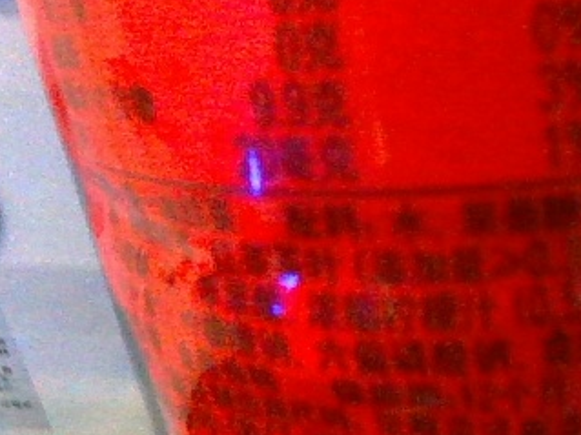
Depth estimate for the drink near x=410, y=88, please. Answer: Approximately 0.051 m.
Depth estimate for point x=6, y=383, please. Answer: Approximately 0.232 m.
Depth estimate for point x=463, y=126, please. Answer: Approximately 0.051 m.
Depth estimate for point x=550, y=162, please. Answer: Approximately 0.051 m.
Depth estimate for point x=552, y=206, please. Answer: Approximately 0.053 m.
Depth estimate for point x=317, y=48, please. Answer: Approximately 0.052 m.
